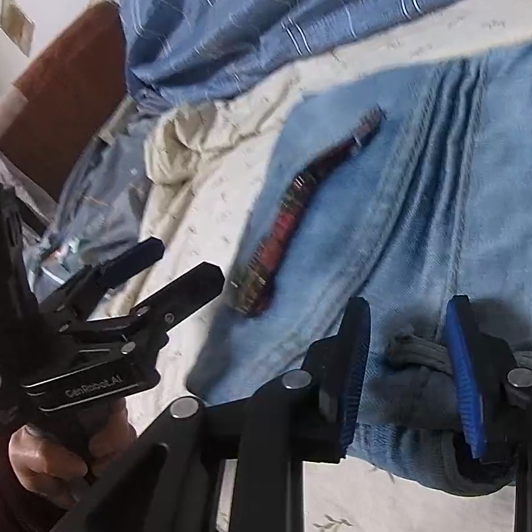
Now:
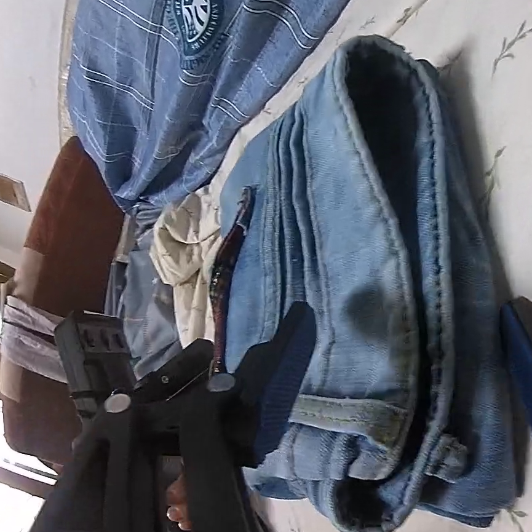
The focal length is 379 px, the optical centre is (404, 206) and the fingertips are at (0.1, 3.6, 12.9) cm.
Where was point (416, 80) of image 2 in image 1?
out of view
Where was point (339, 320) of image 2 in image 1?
[472, 271]
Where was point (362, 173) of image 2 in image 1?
out of view
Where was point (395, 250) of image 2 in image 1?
out of view
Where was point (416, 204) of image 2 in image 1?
out of view
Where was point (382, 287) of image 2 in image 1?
out of view
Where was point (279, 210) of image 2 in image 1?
[423, 144]
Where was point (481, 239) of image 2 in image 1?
out of view
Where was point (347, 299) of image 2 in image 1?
[487, 253]
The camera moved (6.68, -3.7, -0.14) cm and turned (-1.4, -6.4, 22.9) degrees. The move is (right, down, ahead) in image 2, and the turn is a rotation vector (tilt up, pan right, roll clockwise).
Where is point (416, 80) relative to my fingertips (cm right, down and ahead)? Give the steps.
Match in image 1: out of view, so can't triangulate
Depth by eye ≈ 13.8 cm
Right of the camera ≈ 0.5 cm
Down from the camera ≈ -4.8 cm
Offset = (right, down, depth) - fingertips = (0.5, -4.8, 13.8) - (0.1, 3.6, 12.9) = (0.4, -8.4, 0.9) cm
Is that point where the fingertips would close? no
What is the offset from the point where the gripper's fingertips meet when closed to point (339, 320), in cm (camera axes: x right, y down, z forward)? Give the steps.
Match in image 1: (472, 271)
Lens distortion: small
With the camera's turn undone = (472, 271) rotated by (1.4, 6.4, -22.9) degrees = (534, 223)
Shift in x = 534 - 339 = 195 px
Pixels from centre = 534 - 404 = 130 px
Depth = (focal length * move right - pixels from centre * move ahead) / shift = (379 * 6.68 - 130 * (-0.14)) / 195 = (2531.72 - (-18.2)) / 195 = 2549.92 / 195 = 13.1 cm
Right of the camera ≈ -2.3 cm
Down from the camera ≈ 4.1 cm
Offset = (right, down, depth) - fingertips = (-2.3, 4.1, 13.1) - (0.1, 3.6, 12.9) = (-2.4, 0.5, 0.2) cm
Is that point where the fingertips would close? maybe
